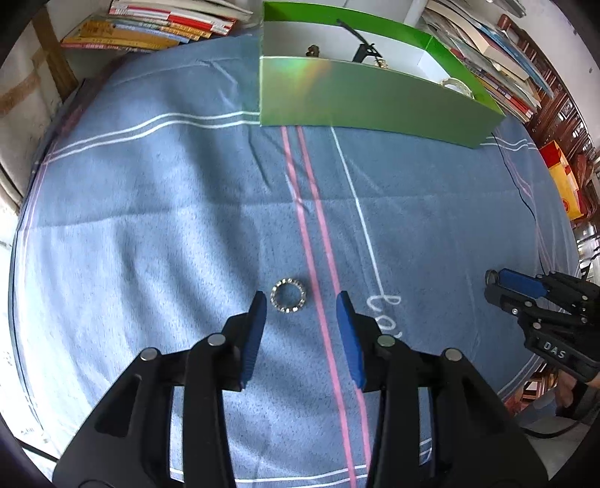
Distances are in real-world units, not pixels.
distance pixel (378, 217) to pixel (417, 290) = 6.4 cm
pixel (235, 234) observed depth = 15.3 cm
distance from camera to pixel (417, 290) = 15.6 cm
direct distance pixel (442, 321)–pixel (365, 179) = 13.4 cm
depth reading for pixel (442, 321) = 14.9 cm
lens-to-pixel (378, 217) distance = 17.1 cm
